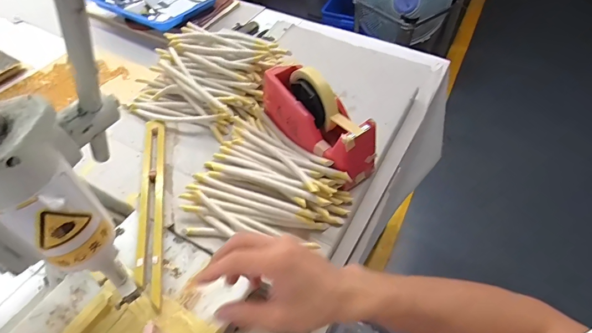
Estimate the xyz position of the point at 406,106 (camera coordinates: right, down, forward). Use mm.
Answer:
(194, -106, 622)

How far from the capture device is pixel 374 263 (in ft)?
4.59

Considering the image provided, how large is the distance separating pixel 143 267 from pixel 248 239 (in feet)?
0.61

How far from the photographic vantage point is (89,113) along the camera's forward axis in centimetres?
31.1

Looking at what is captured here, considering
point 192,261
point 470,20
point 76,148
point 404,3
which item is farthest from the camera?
point 470,20

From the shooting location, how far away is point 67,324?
41.0cm

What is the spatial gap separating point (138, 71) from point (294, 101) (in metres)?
0.45

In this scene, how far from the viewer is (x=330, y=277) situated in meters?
0.35

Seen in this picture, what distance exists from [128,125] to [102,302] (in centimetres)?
29.3

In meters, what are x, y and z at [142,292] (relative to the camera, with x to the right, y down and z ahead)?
(-0.179, 0.147, 0.426)

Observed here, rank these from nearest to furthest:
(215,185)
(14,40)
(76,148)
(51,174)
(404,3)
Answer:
(51,174), (76,148), (215,185), (14,40), (404,3)

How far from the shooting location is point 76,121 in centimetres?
30.4

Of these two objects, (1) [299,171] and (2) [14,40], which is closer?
(1) [299,171]

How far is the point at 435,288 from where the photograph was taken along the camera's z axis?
37.0 centimetres

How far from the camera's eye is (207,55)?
631 millimetres

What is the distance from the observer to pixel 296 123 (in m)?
0.52

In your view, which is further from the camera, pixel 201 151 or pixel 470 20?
pixel 470 20

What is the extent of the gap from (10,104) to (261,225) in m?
0.30

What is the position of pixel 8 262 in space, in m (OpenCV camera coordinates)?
(-0.209, 0.070, 0.266)

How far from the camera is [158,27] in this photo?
0.82 metres

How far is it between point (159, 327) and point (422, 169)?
710mm

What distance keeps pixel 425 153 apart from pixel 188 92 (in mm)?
577

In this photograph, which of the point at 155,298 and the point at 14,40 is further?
the point at 14,40
